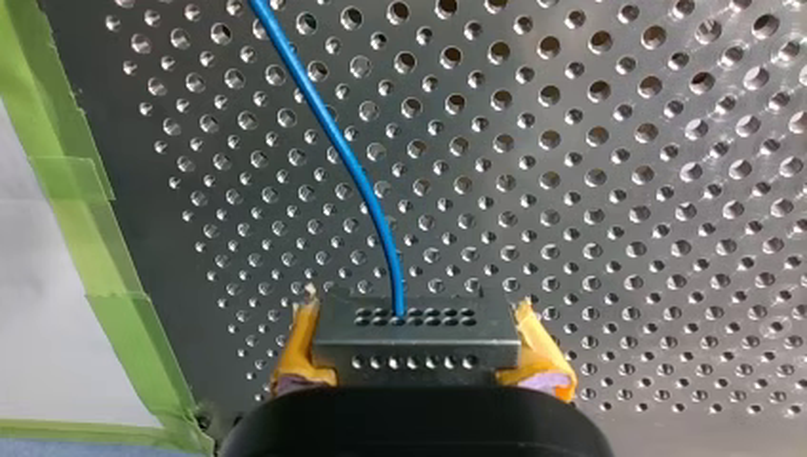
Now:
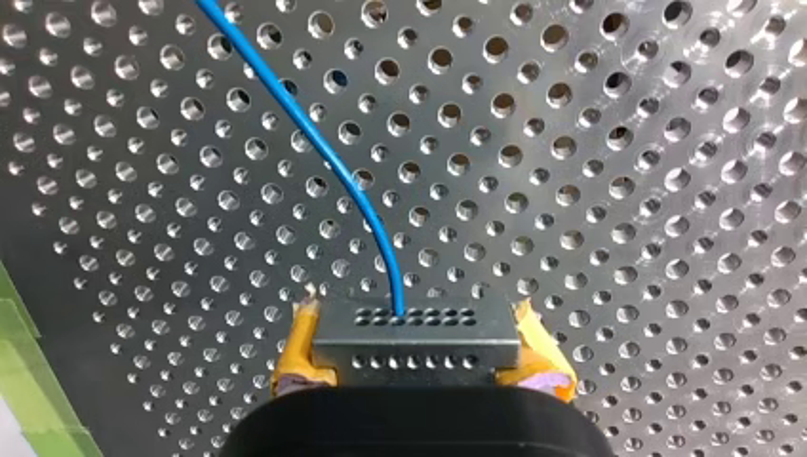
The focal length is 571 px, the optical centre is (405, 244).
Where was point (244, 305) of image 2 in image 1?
[317, 183]
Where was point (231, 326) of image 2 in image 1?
[302, 203]
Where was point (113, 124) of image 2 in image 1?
out of view
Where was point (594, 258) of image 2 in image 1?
[660, 158]
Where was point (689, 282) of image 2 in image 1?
[746, 189]
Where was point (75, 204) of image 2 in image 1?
[167, 69]
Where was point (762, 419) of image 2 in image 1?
[789, 329]
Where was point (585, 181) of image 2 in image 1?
[664, 79]
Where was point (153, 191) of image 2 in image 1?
[244, 61]
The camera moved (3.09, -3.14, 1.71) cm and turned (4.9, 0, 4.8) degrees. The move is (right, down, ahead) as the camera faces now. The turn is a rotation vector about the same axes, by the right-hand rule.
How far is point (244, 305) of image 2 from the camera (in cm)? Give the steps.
In image 1: (317, 183)
Lens distortion: small
With the camera's turn undone = (317, 183) rotated by (-4.9, 0, -4.8) degrees = (315, 240)
Disparity in x = 315 - 244 = 71 px
Pixels from centre = 315 - 405 = -90 px
Depth = (focal length × move right - pixels from centre × move ahead) / disparity = (571 × 3.09 - (-90) × 1.71) / 71 = (1764.39 - (-153.9)) / 71 = 1918.29 / 71 = 27.0 cm
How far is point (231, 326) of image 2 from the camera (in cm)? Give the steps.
In image 1: (302, 203)
Lens distortion: small
With the camera's turn undone = (302, 203) rotated by (-4.9, 0, -4.8) degrees = (301, 261)
Disparity in x = 301 - 231 = 70 px
Pixels from centre = 301 - 405 = -104 px
Depth = (focal length × move right - pixels from centre × move ahead) / disparity = (571 × 3.09 - (-104) × 1.71) / 70 = (1764.39 - (-177.84)) / 70 = 1942.23 / 70 = 27.7 cm
